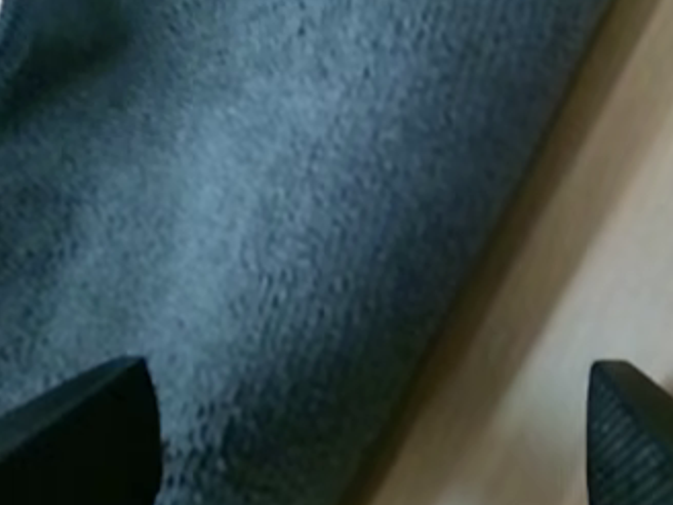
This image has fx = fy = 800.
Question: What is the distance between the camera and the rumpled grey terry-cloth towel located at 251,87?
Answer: 0.162 meters

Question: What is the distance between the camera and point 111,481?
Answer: 0.113 meters

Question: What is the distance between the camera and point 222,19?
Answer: 0.180 meters

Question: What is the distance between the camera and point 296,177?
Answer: 0.141 meters

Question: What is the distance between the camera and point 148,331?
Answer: 0.164 meters

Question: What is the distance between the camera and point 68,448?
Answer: 0.102 meters

